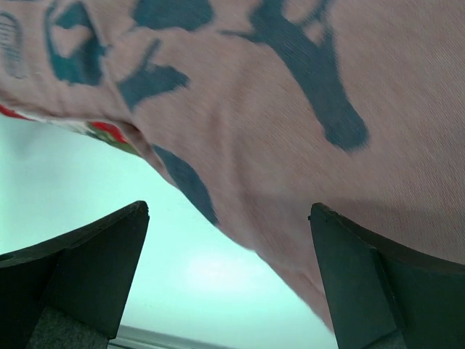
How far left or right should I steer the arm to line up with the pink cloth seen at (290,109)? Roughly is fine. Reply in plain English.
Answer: Relative to the jaws, the side-to-side position of the pink cloth seen at (290,109) is 45 millimetres to the right.
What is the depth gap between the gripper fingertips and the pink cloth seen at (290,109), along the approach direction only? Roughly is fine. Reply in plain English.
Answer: The approach depth from the fingertips to the pink cloth seen at (290,109) is about 83 millimetres.
